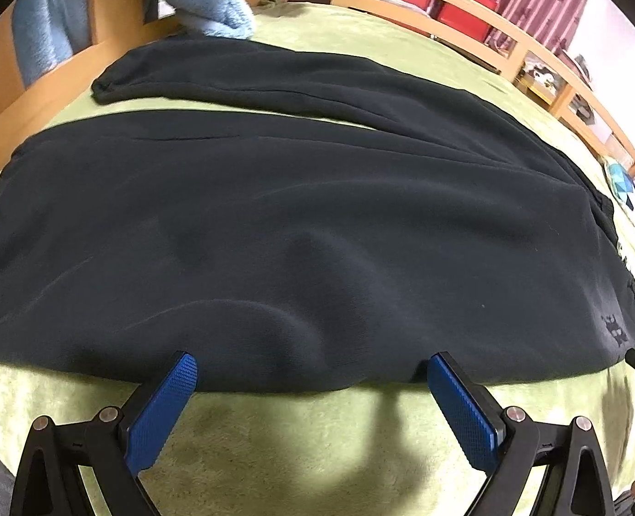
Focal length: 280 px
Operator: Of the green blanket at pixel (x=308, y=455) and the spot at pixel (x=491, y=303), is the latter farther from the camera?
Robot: yes
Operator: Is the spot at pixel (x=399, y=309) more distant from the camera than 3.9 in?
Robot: yes
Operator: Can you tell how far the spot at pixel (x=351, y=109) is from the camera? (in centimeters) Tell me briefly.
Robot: The spot at pixel (x=351, y=109) sits 26 cm from the camera.
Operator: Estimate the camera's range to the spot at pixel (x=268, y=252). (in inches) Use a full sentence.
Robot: In this image, the depth of the spot at pixel (x=268, y=252) is roughly 6 in.
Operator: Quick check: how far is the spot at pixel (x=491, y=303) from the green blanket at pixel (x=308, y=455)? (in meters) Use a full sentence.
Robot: In the real scene, the spot at pixel (x=491, y=303) and the green blanket at pixel (x=308, y=455) are separated by 0.15 m, point to point.
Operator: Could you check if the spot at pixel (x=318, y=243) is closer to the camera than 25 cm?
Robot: yes
